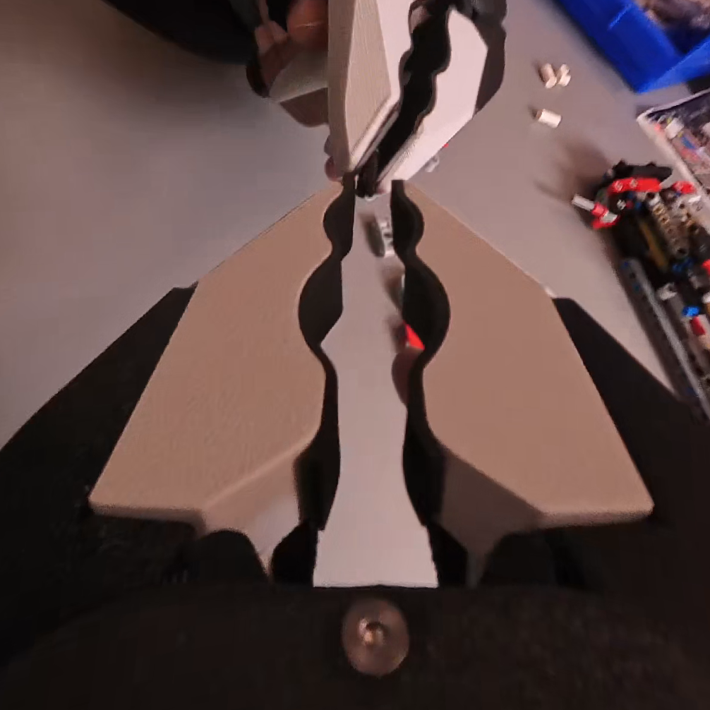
1. Range to the surface at x=114, y=430 in cm?
7.7 centimetres
2. Estimate how far from the lens the surface at x=483, y=329 is. (Unit: cm)
8.8 centimetres
3. In terms of distance from the camera, does the surface at x=362, y=141 exceed the surface at x=594, y=252?
No
4. What's the straight distance from the surface at x=483, y=329 over to the surface at x=4, y=464 in cm?
6.5 centimetres
5. Would the surface at x=699, y=493 be farther from the viewpoint than the surface at x=48, y=52?
No
6. Give the depth of the surface at x=4, y=464 relative to the camera. (Unit: cm)
7.4 centimetres
